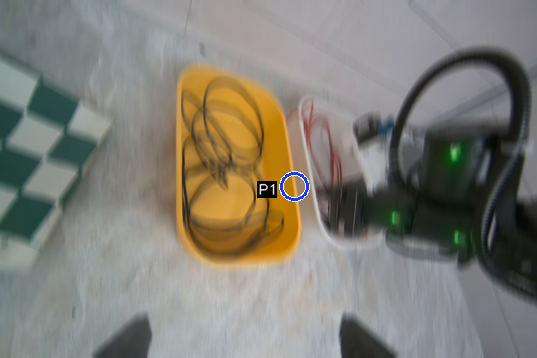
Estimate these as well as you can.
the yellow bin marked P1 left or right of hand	Right.
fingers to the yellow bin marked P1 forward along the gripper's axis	22 centimetres.
